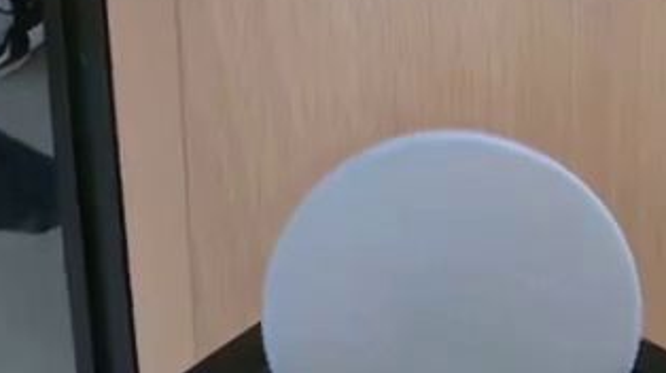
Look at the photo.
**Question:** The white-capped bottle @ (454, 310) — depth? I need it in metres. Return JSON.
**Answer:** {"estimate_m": 0.078}

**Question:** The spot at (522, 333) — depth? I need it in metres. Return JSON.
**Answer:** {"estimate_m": 0.077}

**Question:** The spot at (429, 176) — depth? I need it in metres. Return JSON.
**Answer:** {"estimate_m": 0.078}

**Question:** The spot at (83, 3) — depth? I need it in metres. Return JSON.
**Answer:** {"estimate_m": 0.205}

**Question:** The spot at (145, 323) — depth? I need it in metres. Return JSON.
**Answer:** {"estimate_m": 0.172}

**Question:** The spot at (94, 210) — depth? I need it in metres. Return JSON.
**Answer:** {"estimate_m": 0.206}

